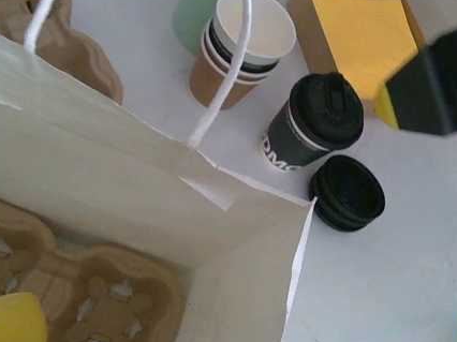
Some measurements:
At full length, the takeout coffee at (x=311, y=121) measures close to 12.2 centimetres.
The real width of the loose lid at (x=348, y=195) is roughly 8.6 centimetres.
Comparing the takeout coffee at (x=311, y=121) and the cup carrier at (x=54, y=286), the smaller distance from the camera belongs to the cup carrier.
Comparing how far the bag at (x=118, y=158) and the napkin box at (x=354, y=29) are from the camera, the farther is the napkin box.
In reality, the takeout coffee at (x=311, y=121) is 8.1 centimetres wide.
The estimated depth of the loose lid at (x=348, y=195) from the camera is 50.3 centimetres.
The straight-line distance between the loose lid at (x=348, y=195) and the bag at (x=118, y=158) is 33.8 centimetres.
